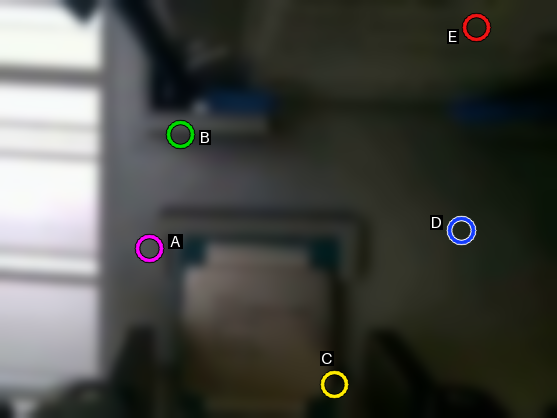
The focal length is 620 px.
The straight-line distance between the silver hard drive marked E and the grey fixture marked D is 114 millimetres.
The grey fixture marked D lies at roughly 187 millimetres from the camera.
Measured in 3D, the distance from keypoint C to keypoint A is 66 millimetres.
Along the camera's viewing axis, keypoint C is 181 millimetres out.
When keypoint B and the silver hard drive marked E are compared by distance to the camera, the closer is the silver hard drive marked E.
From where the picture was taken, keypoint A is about 180 millimetres away.
